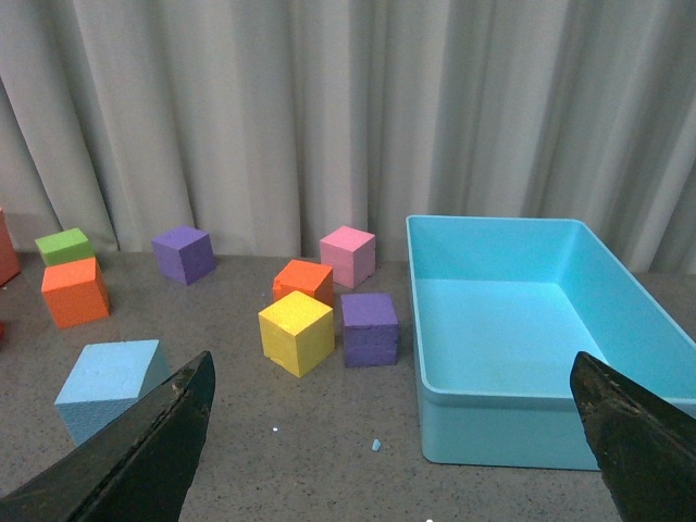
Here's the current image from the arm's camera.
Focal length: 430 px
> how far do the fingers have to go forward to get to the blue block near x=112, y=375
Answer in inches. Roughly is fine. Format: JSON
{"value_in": 7}
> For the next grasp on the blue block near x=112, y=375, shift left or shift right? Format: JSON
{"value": "left"}
